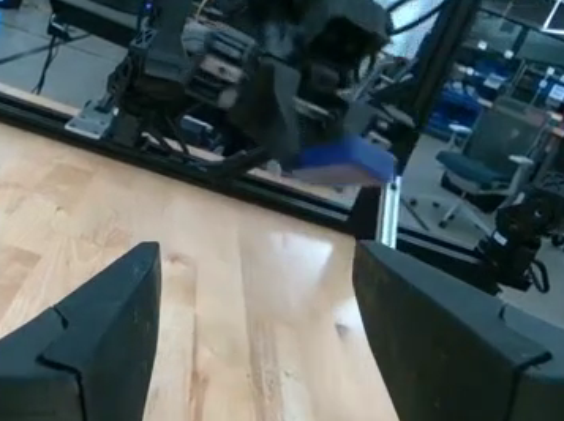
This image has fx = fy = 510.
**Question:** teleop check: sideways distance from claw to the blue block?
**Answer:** 75 mm right

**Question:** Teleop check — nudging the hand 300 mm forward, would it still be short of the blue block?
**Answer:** No

